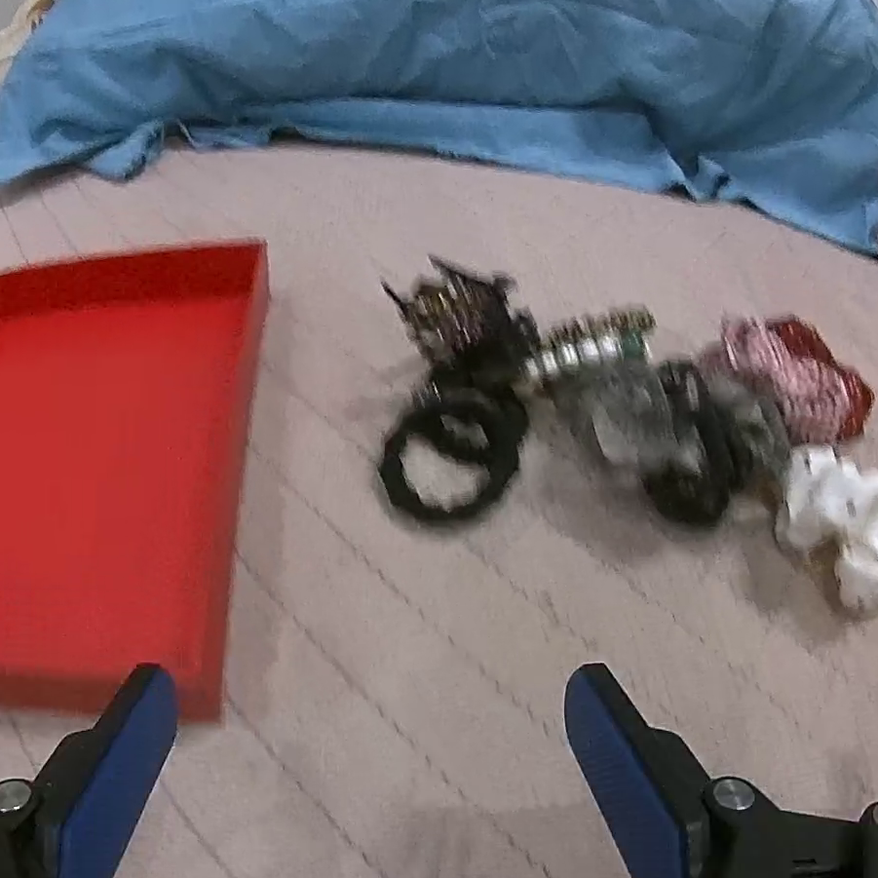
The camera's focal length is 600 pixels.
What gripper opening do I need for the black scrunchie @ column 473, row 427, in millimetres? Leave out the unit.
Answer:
54
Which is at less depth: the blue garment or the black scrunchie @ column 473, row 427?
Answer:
black scrunchie
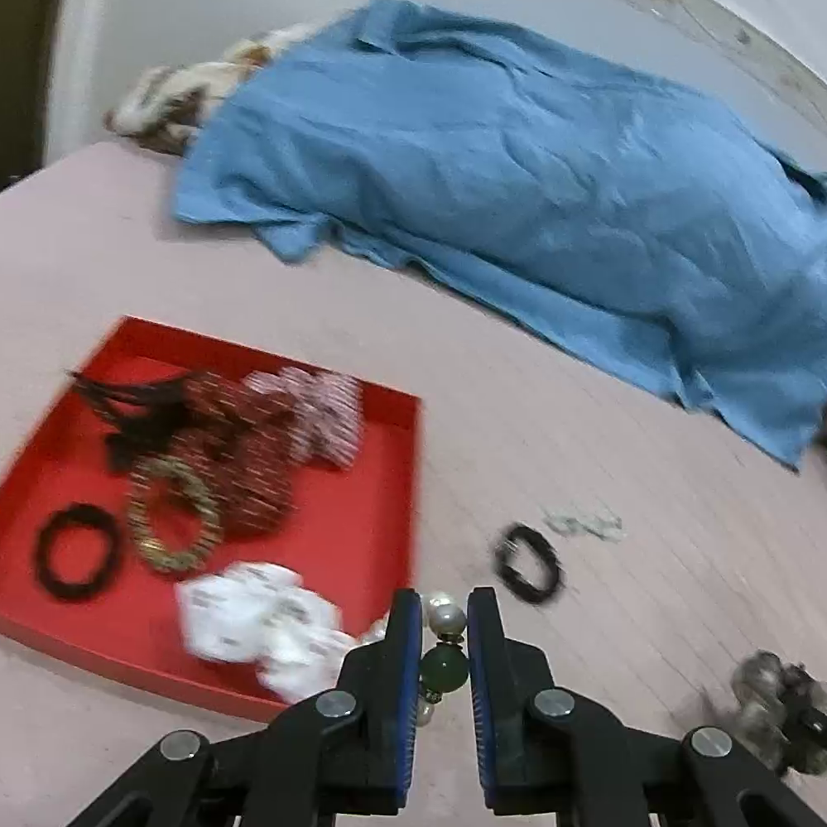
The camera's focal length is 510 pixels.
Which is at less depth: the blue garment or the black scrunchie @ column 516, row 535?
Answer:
black scrunchie
